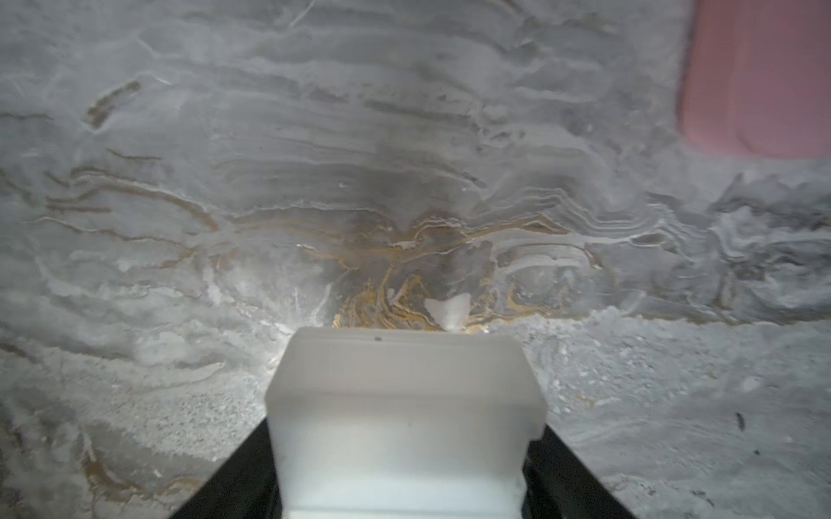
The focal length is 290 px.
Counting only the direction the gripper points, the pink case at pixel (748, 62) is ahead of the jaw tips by 7 cm.
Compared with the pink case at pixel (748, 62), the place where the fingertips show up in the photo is lower.
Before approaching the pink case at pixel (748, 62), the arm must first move 13 cm to the right and 10 cm up.
